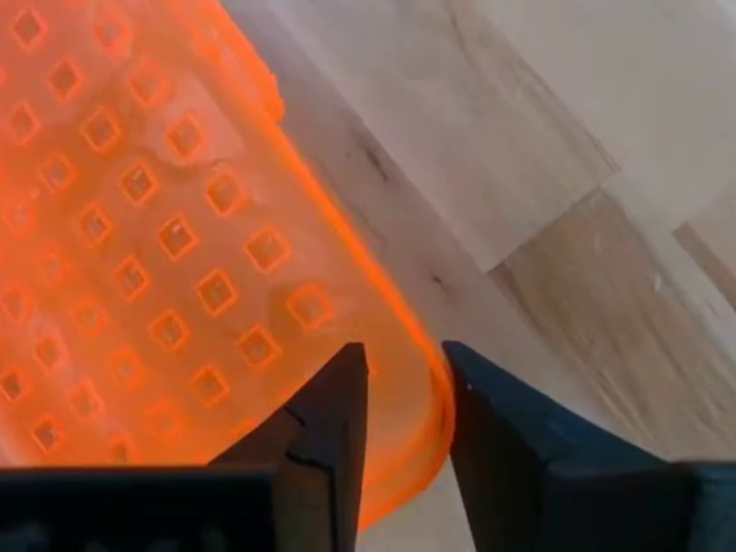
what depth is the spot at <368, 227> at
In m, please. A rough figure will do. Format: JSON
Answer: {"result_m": 0.13}
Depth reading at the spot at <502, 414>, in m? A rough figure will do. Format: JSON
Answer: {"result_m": 0.07}
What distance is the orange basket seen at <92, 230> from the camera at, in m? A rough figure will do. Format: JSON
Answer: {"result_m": 0.13}
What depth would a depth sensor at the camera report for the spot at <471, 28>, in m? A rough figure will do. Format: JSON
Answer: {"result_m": 0.13}
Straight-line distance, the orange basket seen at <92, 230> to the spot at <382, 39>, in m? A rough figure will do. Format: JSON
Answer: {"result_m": 0.09}
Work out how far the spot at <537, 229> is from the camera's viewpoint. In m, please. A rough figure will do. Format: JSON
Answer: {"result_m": 0.13}
